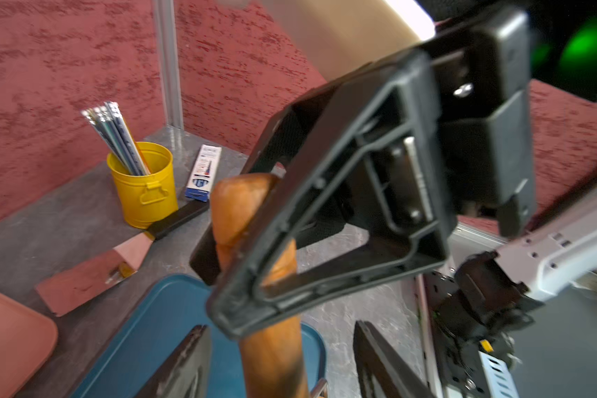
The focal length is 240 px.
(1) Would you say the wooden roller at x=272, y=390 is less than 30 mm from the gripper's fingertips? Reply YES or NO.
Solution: YES
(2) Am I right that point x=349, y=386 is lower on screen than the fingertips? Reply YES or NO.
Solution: YES
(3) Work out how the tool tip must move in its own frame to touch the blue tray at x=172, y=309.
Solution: 159 mm to the left, 195 mm down, 173 mm forward
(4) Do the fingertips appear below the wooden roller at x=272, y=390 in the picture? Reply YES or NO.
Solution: NO
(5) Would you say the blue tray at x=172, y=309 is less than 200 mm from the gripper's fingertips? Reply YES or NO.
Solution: NO
